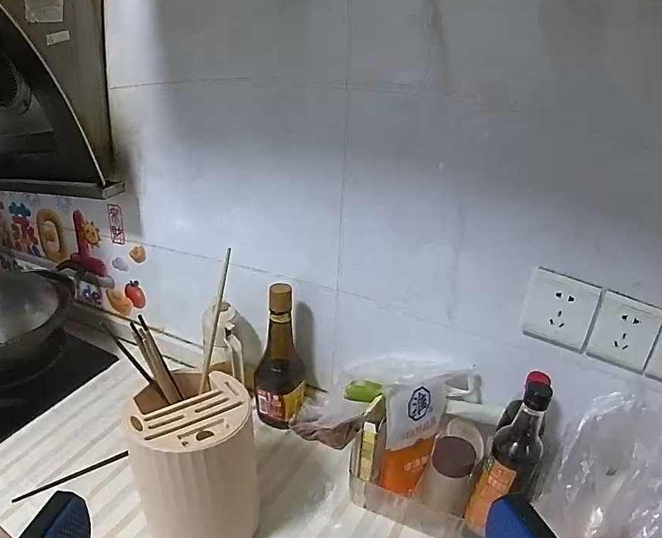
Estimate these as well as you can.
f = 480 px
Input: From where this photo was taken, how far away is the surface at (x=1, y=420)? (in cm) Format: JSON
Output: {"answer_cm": 69}
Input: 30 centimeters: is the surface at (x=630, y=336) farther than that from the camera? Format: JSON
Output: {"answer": true}
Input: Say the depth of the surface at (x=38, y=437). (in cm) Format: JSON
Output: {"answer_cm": 67}
